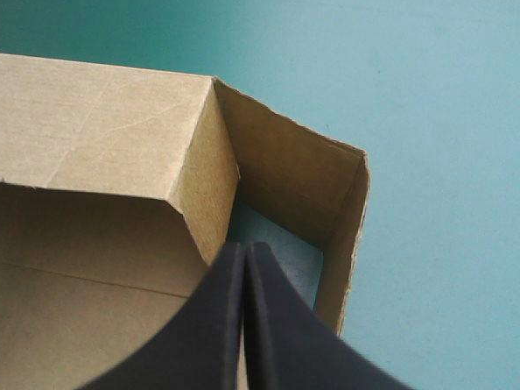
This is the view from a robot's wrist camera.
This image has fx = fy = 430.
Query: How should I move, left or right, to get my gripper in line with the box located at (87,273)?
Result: Going by the photo, left.
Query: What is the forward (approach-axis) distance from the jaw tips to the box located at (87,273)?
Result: About 227 mm, forward only.
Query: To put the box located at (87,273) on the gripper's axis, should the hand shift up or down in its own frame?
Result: Shift down.
